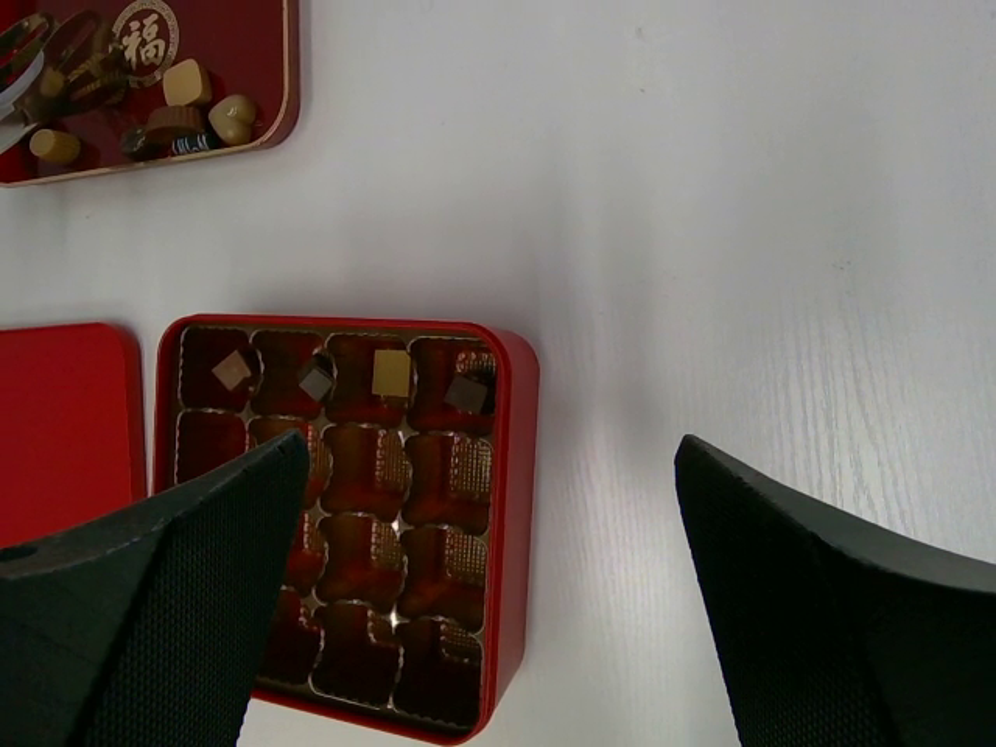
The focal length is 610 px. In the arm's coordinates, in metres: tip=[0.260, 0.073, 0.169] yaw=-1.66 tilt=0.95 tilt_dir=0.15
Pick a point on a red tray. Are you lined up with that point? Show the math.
Red tray: pixel (246, 47)
Spot straight below the gripper: (595, 420)
Gap right in the image ≈ -0.202 m
Gap up in the image ≈ 0.214 m
Image right, in the arm's axes = (cos(yaw), sin(yaw)) = (cos(-1.66), sin(-1.66)) = (-0.089, -0.996)
Image up, in the arm's axes = (-sin(yaw), cos(yaw)) = (0.996, -0.089)
Move = gap right × image right + gap up × image up = -0.202 × (-0.089, -0.996) + 0.214 × (0.996, -0.089) = (0.231, 0.182) m
Target = tip + move = (0.260, 0.073) + (0.231, 0.182) = (0.491, 0.255) m
Distance to move = √(0.231² + 0.182²) = 0.294 m
Lined up (within 0.02 m)? 0.294 ≥ 0.02, so no
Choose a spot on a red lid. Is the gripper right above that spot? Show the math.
Red lid: pixel (70, 380)
Spot straight below the gripper: (595, 420)
Gap right in the image ≈ -0.333 m
Gap up in the image ≈ 0.019 m
Image right, in the arm's axes = (cos(yaw), sin(yaw)) = (cos(-1.66), sin(-1.66)) = (-0.089, -0.996)
Image up, in the arm's axes = (-sin(yaw), cos(yaw)) = (0.996, -0.089)
Move = gap right × image right + gap up × image up = -0.333 × (-0.089, -0.996) + 0.019 × (0.996, -0.089) = (0.049, 0.330) m
Target = tip + move = (0.260, 0.073) + (0.049, 0.330) = (0.309, 0.403) m
Distance to move = √(0.049² + 0.330²) = 0.334 m
Lined up (within 0.02 m)? 0.334 ≥ 0.02, so no
